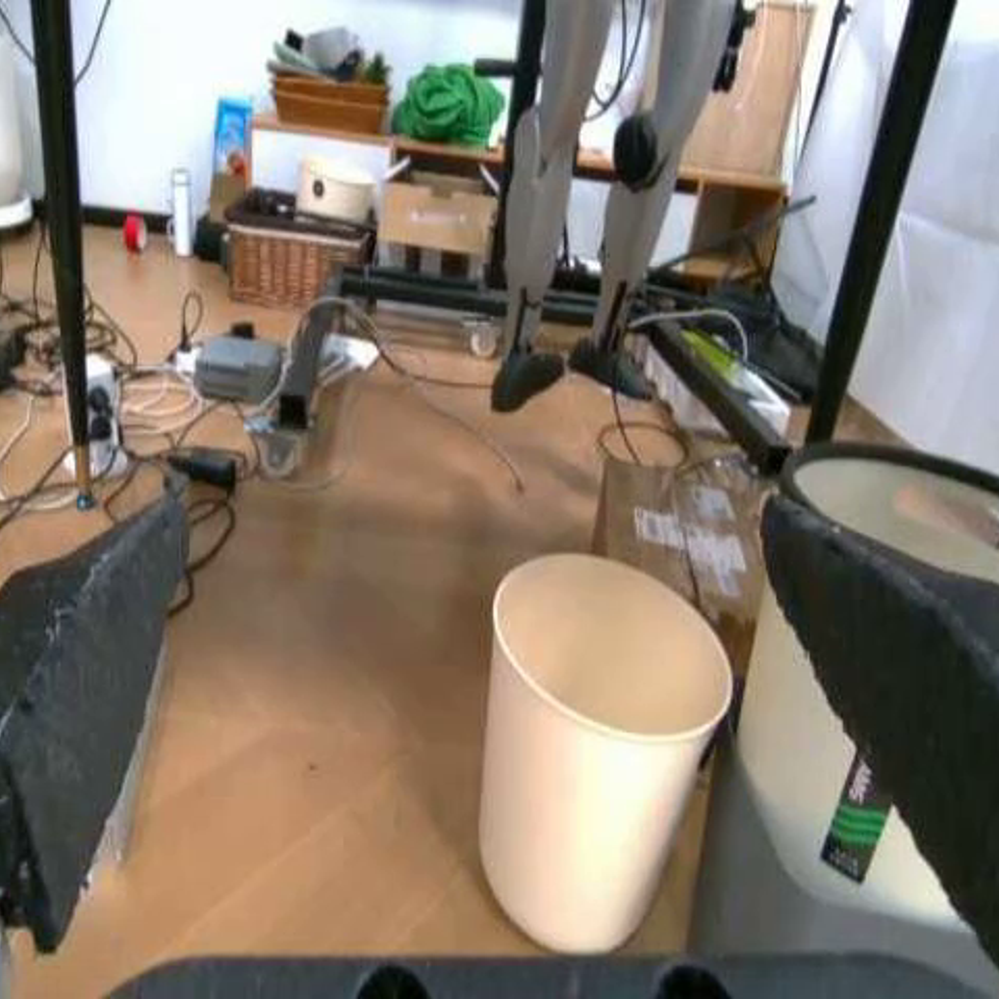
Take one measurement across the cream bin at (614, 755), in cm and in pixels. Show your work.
Real size ≈ 19.6 cm
Edge pixels: (484, 747), (700, 761)
Size in pixels = sqrt((700 - 484)^2 + (761 - 747)^2) = 216 px
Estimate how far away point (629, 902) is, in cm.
63.4
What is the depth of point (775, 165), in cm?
224.2
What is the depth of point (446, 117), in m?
2.163
